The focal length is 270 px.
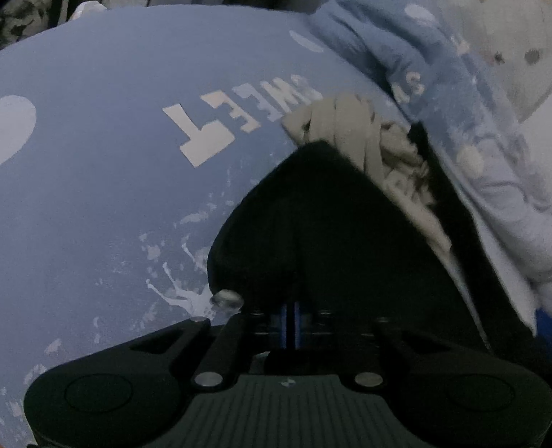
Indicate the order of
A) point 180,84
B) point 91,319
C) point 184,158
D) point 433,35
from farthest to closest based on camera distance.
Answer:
point 433,35 → point 180,84 → point 184,158 → point 91,319

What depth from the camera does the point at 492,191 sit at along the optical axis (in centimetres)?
46.1

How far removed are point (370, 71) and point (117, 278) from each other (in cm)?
60.6

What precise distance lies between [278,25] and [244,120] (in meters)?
0.400

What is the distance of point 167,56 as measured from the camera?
0.746 ft

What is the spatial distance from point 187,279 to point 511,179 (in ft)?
2.338

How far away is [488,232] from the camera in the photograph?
502 millimetres

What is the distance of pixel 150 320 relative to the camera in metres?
0.116

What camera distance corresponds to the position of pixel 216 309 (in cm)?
13.4

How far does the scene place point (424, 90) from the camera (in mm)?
454

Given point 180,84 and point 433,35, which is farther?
point 433,35

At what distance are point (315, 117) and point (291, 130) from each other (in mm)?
26

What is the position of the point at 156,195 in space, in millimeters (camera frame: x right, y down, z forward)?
(-72, -18, 151)

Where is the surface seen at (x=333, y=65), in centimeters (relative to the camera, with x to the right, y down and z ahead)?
(10.7, -30.8, 45.3)

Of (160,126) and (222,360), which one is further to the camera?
(160,126)

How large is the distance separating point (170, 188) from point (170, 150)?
32 mm

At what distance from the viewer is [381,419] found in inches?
1.64

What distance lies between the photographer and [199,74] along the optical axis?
234mm

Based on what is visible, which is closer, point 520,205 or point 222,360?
point 222,360

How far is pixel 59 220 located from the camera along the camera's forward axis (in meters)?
0.113

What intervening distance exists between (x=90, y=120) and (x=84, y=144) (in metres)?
0.025

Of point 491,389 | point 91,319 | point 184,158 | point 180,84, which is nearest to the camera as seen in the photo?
point 491,389

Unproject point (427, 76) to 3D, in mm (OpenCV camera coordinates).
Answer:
(312, -315, 443)
